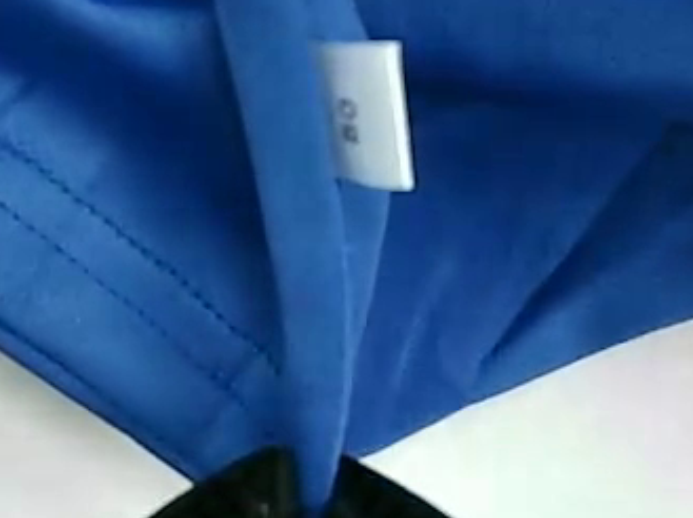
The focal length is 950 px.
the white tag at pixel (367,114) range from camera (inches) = 5.5
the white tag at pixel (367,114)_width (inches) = 0.5
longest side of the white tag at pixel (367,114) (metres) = 0.021
